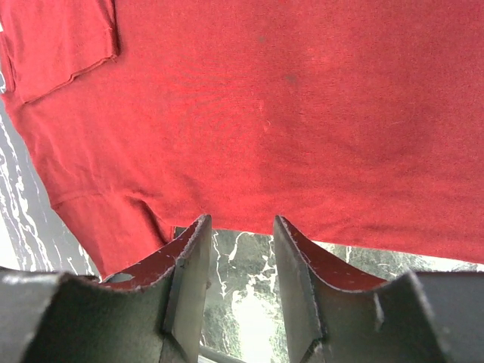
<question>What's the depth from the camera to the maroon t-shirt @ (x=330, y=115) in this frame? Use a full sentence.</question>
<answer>The maroon t-shirt @ (x=330, y=115) appears at a camera distance of 18.8 cm.</answer>
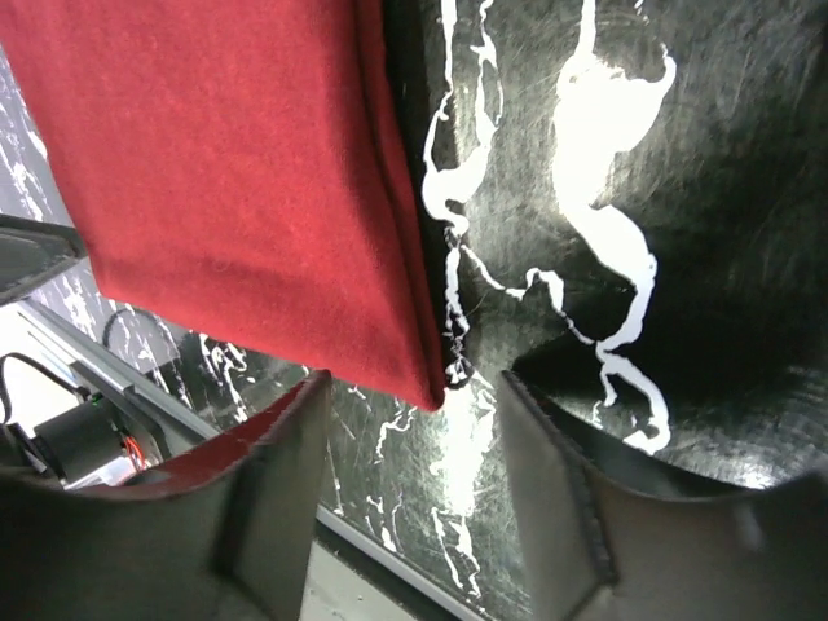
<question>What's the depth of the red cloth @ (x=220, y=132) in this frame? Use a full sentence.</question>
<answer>The red cloth @ (x=220, y=132) appears at a camera distance of 16.1 cm.</answer>
